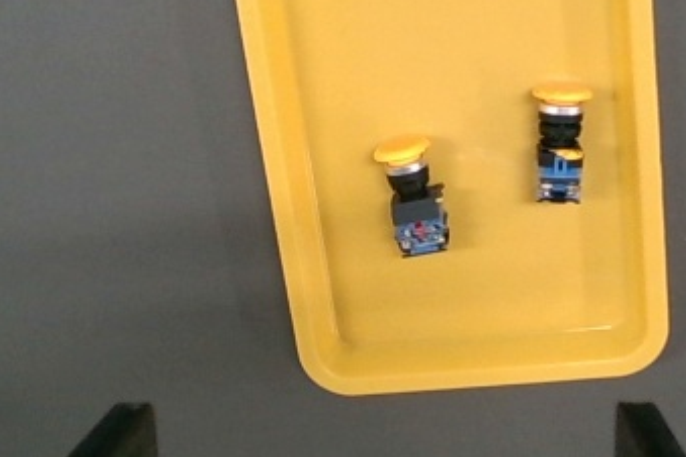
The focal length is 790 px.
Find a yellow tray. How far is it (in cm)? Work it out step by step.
Position in the image: (423, 19)
Endpoints: (264, 161), (655, 128)
Span in the image = √((655 - 264)² + (161 - 128)²) = 392 px
Actual span ≈ 26.4 cm
Depth = focal length · actual span / span in the image = 790 · 26.4 / 392 = 53.2 cm
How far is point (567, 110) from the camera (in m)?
0.511
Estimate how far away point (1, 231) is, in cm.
60.3
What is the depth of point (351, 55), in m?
0.543
